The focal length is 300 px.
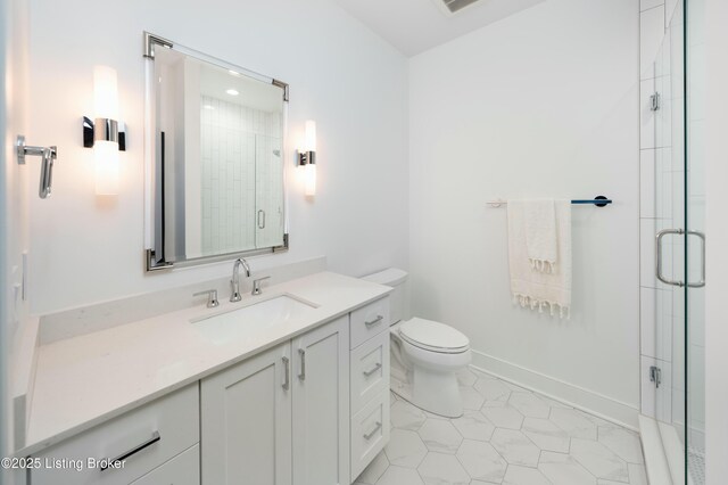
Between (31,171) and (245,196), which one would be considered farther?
(245,196)

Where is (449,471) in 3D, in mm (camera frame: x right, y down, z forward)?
(408, 1090, 1438)

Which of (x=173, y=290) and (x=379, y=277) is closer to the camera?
(x=173, y=290)

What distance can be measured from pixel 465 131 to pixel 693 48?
1387mm

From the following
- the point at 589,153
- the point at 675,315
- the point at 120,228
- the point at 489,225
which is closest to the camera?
the point at 120,228

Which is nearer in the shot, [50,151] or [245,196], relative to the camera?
[50,151]

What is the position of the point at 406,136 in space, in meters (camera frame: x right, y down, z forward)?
(0.37, -0.92, 2.63)

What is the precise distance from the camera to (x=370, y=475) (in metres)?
1.43

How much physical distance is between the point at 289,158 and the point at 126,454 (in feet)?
4.53

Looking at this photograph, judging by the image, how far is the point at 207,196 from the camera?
4.45ft

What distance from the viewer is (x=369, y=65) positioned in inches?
86.6

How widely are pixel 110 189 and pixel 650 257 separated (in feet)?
8.28

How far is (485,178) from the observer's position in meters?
2.23

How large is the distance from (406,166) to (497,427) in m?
1.99

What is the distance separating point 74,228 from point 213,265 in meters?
0.49

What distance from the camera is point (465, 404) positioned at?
1931 mm

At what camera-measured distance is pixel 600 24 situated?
5.68ft

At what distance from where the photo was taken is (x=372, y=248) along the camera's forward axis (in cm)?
228

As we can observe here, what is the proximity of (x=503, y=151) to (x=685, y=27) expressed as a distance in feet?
3.51

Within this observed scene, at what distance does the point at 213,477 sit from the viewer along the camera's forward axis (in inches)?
32.4

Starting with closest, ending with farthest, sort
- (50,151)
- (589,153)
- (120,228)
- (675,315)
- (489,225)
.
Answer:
(50,151) → (120,228) → (675,315) → (589,153) → (489,225)

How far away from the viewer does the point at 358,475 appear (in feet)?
4.47

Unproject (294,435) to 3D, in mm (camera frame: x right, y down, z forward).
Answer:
(-242, 666, 1045)
